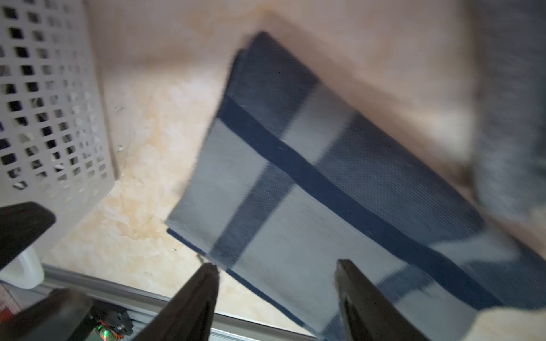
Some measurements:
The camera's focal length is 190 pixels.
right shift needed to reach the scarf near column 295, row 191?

Yes

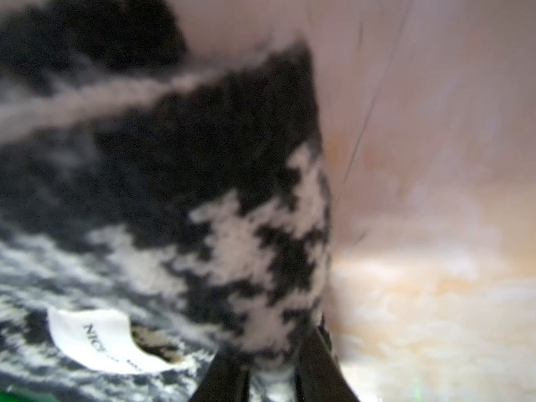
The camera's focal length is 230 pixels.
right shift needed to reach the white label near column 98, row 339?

No

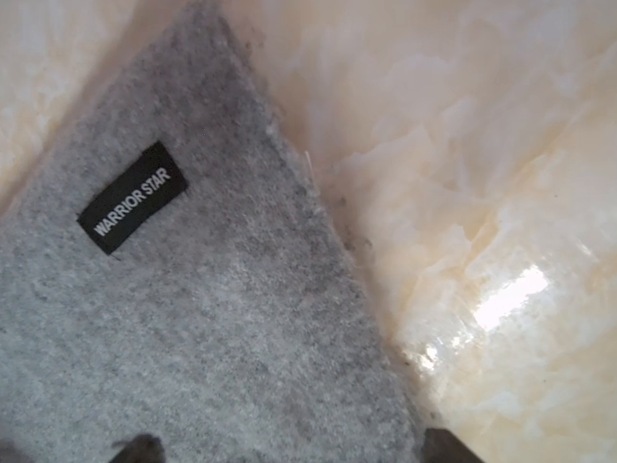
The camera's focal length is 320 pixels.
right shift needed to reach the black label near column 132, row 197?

No

